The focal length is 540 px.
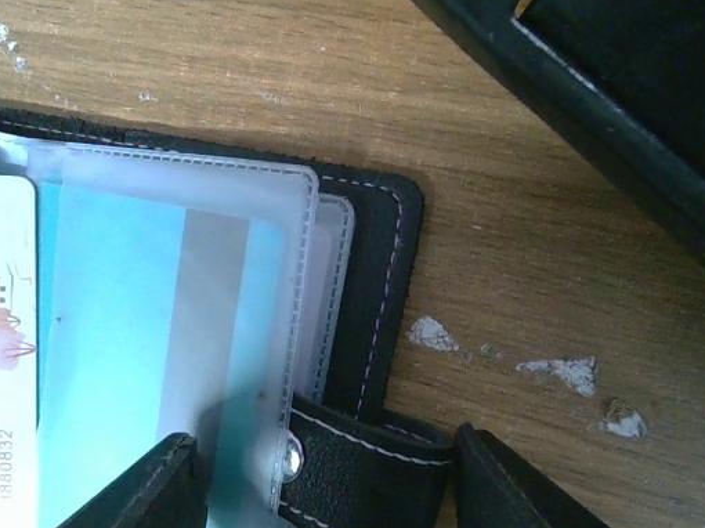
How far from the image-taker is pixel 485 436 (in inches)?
3.44

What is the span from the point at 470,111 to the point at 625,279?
1.53 inches

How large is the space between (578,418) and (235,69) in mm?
89

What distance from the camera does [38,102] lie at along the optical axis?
4.31 inches

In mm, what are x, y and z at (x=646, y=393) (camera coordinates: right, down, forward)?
(50, 22, 92)

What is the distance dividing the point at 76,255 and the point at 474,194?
73 millimetres

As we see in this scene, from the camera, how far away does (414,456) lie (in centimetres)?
8.4

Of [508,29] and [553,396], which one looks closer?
[508,29]

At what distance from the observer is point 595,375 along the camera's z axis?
0.09 m

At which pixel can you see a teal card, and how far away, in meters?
(120, 360), 0.097 meters

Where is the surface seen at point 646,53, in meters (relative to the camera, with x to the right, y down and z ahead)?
(0.030, -0.021, 0.056)

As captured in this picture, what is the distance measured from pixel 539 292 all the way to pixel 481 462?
3.2 centimetres

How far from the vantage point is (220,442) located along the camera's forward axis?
9.3cm

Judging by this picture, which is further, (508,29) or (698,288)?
(698,288)

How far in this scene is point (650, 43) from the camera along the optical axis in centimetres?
5.5

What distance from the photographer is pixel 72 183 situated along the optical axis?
98 mm

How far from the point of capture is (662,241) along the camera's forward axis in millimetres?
92

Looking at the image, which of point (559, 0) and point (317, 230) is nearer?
point (559, 0)
